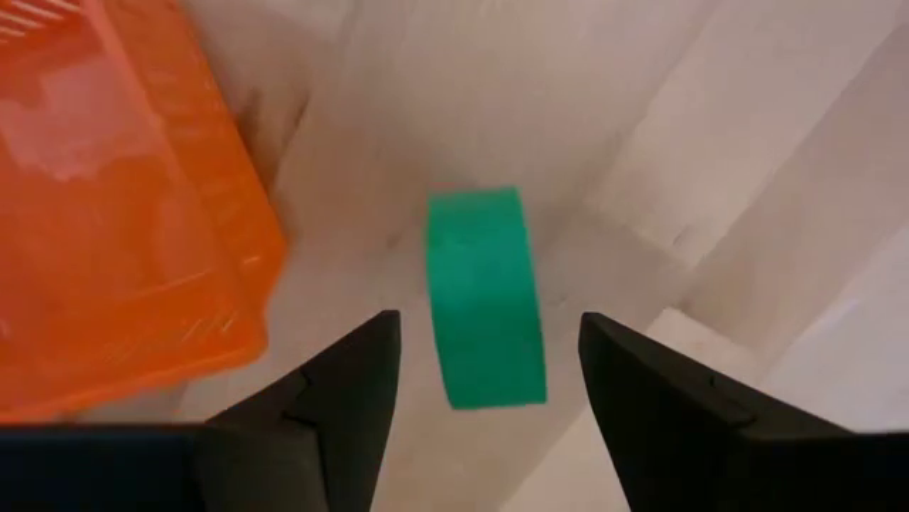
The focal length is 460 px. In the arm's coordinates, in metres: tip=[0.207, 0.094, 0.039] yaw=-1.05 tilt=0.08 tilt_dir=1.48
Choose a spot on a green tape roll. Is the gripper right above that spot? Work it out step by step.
Green tape roll: pixel (485, 296)
Going straight down, the gripper lands at: (496, 334)
Offset right in the picture: about -0.003 m
Offset up in the picture: about 0.011 m
Picture right, in the arm's axes = (cos(yaw), sin(yaw)) = (cos(-1.05), sin(-1.05)) = (0.498, -0.867)
Picture up, in the arm's axes = (-sin(yaw), cos(yaw)) = (0.867, 0.498)
Move = offset right * picture right + offset up * picture up = -0.003 * (0.498, -0.867) + 0.011 * (0.867, 0.498) = (0.008, 0.008) m
Goal = tip + move = (0.207, 0.094) + (0.008, 0.008) = (0.215, 0.102) m
Length of the move = sqrt(0.008^2 + 0.008^2) = 0.011 m
Lined up (within 0.02 m)? 0.011 < 0.02, so yes
